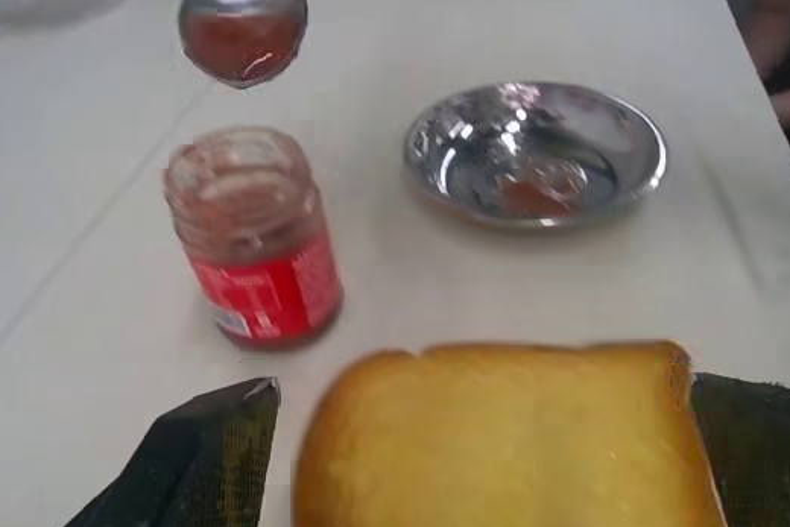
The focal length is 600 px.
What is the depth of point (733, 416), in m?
0.09
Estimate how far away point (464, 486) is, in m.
0.19
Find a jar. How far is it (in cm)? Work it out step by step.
Pixel: (242, 190)
Edges: (216, 132), (298, 341)
Size in the image = √((298 − 216)² + (341 − 132)²) = 225 px
Physical size ≈ 9.1 cm
Distance = focal length × physical size / size in the image = 600 × 9.1 / 225 = 24.3 cm
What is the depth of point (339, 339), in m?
0.27
